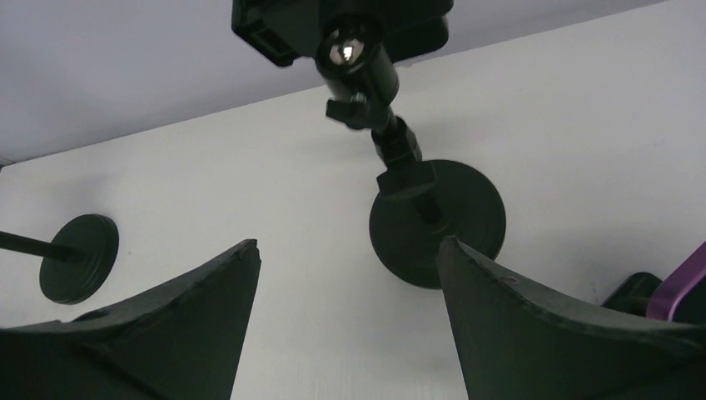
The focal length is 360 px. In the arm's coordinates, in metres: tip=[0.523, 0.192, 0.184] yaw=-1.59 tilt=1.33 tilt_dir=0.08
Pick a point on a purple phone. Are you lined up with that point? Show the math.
Purple phone: pixel (678, 300)
Where the gripper would land if lowered vertically: (426, 304)
Offset right in the picture ≈ 0.106 m
Offset up in the picture ≈ -0.027 m
Picture right, in the arm's axes = (cos(yaw), sin(yaw)) = (cos(-1.59), sin(-1.59)) = (-0.019, -1.000)
Picture up, in the arm's axes = (-sin(yaw), cos(yaw)) = (1.000, -0.019)
Move = offset right * picture right + offset up * picture up = 0.106 * (-0.019, -1.000) + (-0.027) * (1.000, -0.019) = (-0.029, -0.105) m
Target = tip + move = (0.523, 0.192) + (-0.029, -0.105) = (0.494, 0.087) m
Distance to move = sqrt((-0.029)^2 + (-0.105)^2) = 0.109 m
Lined up (within 0.02 m)? 0.109 >= 0.02, so no
